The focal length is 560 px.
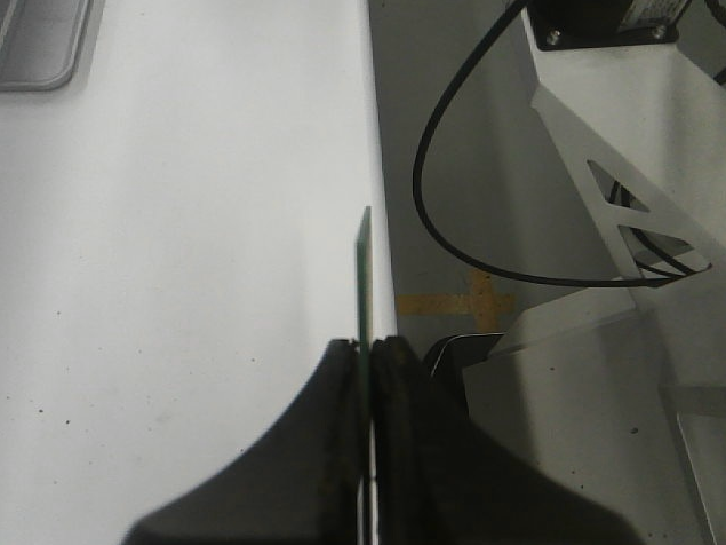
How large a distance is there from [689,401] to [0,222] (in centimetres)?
46.7

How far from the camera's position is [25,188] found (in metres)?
0.312

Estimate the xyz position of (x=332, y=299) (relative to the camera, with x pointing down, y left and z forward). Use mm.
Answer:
(14, 16, 290)

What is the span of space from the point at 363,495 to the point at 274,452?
20 millimetres

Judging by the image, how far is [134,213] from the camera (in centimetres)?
30.7

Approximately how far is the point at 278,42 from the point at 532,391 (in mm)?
493

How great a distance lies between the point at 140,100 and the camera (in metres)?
0.340

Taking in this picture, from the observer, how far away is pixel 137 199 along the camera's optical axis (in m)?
0.311

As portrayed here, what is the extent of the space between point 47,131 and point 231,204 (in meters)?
0.122

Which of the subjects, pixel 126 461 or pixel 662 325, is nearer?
pixel 126 461

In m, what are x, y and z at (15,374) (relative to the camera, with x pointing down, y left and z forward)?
(0.048, 0.164, 0.270)

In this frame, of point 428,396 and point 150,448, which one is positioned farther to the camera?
point 150,448

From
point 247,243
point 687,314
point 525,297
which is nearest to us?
point 247,243

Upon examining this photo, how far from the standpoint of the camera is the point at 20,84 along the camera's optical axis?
336mm

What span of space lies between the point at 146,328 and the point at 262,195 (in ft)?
0.306

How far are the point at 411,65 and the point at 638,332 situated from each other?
99.4 centimetres

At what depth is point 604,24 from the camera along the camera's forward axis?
349mm

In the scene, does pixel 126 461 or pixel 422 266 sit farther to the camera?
pixel 422 266

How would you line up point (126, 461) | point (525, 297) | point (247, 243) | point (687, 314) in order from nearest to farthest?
point (126, 461)
point (247, 243)
point (687, 314)
point (525, 297)

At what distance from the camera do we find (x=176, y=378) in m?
0.271

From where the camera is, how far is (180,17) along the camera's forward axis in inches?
14.54

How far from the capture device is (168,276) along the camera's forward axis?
29.3cm

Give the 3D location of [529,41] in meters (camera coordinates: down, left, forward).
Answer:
(-0.152, -0.110, 0.365)
